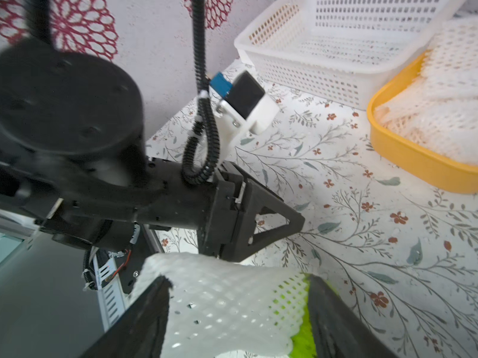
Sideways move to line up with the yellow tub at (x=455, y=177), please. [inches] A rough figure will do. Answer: Right by 9 inches
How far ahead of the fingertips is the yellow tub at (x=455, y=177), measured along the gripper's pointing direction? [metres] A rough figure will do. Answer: 0.13 metres
